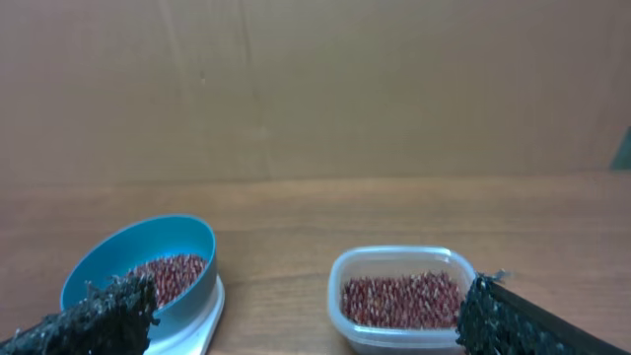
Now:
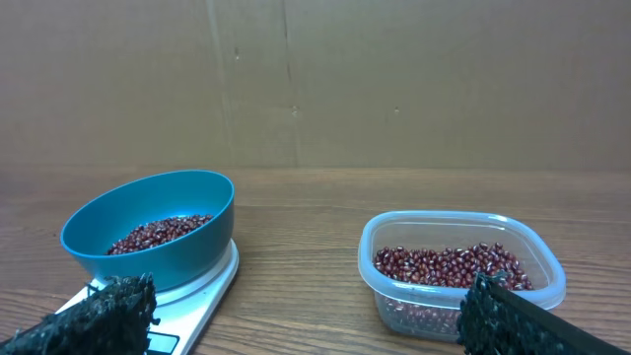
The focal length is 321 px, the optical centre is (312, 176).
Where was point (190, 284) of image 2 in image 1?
[184, 330]
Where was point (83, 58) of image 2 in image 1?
[41, 85]
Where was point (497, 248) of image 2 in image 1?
[443, 274]
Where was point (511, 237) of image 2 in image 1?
[453, 267]
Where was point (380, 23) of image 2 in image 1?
[340, 48]
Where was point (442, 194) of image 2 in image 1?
[403, 207]
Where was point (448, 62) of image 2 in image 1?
[405, 83]
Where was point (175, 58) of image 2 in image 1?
[139, 84]
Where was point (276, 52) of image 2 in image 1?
[241, 77]
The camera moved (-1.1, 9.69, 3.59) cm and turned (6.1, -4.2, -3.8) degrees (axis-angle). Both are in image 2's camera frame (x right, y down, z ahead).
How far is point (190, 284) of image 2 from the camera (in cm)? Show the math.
Match in image 1: (184, 330)
Lens distortion: small
Without the rotation = (184, 330) rotated by (-6.1, 4.2, 3.8) degrees = (193, 361)
Shift in y = 361 − 284 = 77 px
Pixels from centre = 361 − 176 = 185 px
Depth = (focal length × move down − pixels from centre × move ahead) / shift = (321 × 9.69 − 185 × 3.59) / 77 = (3110.49 − 664.15) / 77 = 2446.34 / 77 = 31.8 cm
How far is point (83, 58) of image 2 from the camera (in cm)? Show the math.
Match in image 1: (41, 85)
Lens distortion: small
Without the rotation = (41, 85) rotated by (-6.1, 4.2, 3.8) degrees = (90, 109)
Shift in y = 109 − 58 = 51 px
Pixels from centre = 109 − 176 = -67 px
Depth = (focal length × move down − pixels from centre × move ahead) / shift = (321 × 9.69 − (-67) × 3.59) / 51 = (3110.49 − (-240.53)) / 51 = 3351.02 / 51 = 65.7 cm
